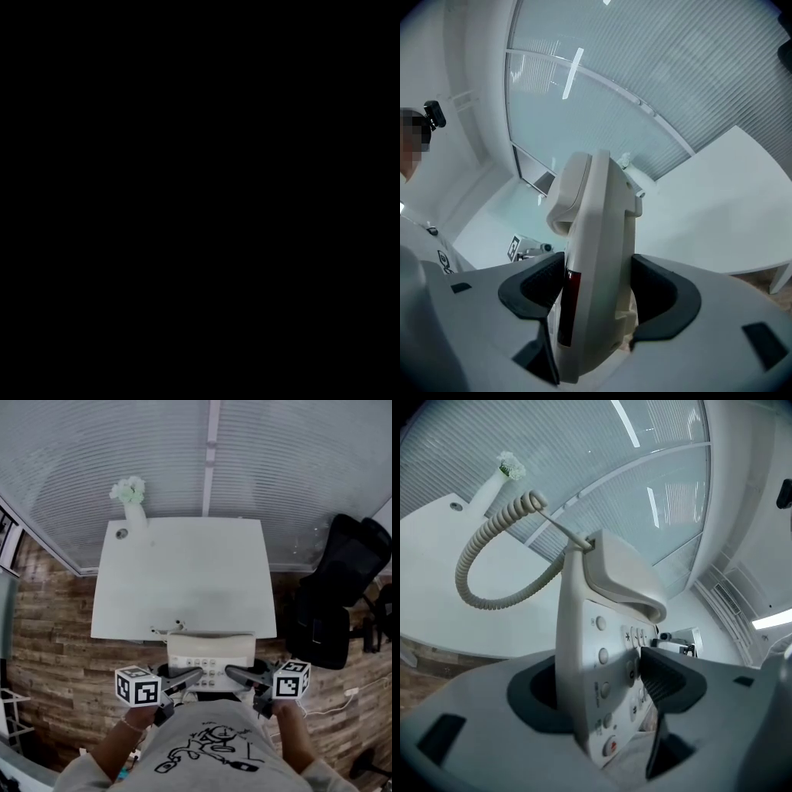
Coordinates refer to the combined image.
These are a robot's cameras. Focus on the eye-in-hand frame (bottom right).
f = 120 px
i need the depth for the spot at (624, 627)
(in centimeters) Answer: Around 8.6 cm.
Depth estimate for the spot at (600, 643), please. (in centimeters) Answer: Around 6.3 cm.
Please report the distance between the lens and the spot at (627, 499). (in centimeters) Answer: Around 58.5 cm.
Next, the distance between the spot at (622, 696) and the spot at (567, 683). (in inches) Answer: Around 1.9 in.
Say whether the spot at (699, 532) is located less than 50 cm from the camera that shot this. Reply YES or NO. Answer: NO.
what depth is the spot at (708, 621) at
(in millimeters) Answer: Around 2270 mm.
